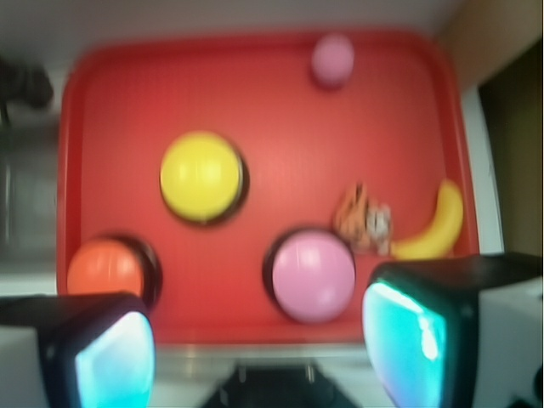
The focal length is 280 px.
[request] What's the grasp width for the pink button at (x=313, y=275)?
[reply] ~7.1cm
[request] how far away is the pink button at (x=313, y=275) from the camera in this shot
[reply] ~23.7cm
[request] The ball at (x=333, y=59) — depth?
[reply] ~27.1cm
